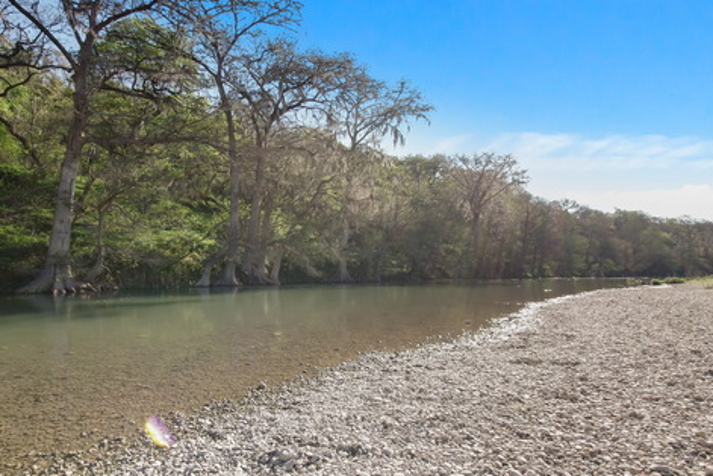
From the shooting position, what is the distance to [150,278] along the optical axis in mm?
24000

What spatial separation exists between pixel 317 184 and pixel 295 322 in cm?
2008

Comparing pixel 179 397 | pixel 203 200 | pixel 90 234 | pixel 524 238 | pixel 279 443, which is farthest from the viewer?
pixel 524 238

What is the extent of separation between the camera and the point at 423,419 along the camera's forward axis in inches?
188

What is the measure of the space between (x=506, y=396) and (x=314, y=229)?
26574mm

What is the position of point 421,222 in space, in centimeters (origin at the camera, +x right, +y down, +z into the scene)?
(633, -151, 4359)

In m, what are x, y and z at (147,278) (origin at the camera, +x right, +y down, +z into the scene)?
(-12.13, 2.33, 23.87)

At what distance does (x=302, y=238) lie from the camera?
30.3 meters

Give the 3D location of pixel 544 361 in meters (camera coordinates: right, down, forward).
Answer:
(3.26, 2.17, 7.71)

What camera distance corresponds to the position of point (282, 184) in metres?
29.4

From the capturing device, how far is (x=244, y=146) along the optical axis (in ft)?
84.9

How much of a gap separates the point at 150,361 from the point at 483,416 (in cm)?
575

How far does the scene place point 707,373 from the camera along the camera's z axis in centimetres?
664

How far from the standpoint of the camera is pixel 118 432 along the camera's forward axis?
14.4 ft

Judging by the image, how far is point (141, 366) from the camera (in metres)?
7.09

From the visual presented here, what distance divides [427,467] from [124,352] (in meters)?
6.76

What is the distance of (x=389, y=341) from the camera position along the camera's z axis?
9931 millimetres

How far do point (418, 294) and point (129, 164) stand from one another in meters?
16.7

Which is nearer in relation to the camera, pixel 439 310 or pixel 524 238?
pixel 439 310

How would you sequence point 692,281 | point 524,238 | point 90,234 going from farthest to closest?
point 524,238
point 692,281
point 90,234

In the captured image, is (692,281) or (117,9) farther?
(692,281)

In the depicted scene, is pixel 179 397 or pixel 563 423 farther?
pixel 179 397

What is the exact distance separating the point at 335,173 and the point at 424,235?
1558 centimetres
